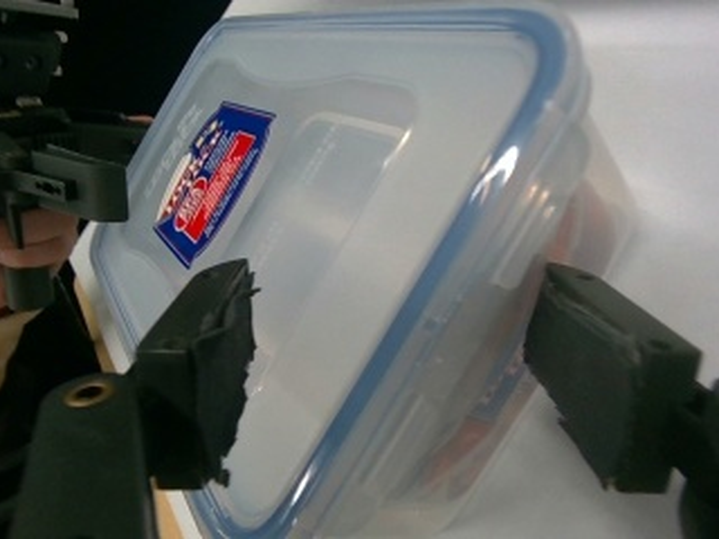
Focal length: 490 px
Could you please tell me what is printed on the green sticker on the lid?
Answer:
The sticker on the lid is not green; it is mainly blue and red.
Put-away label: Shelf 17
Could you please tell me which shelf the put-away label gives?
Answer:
Shelf 17
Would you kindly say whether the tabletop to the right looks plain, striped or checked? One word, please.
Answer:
Plain
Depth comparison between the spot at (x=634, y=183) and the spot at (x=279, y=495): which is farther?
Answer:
The more distant is the spot at (x=634, y=183).
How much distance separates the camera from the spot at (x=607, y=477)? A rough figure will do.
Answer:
The spot at (x=607, y=477) sits about 72mm away.
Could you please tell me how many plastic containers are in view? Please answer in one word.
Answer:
One
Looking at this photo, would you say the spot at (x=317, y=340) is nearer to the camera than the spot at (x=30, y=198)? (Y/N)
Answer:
Y
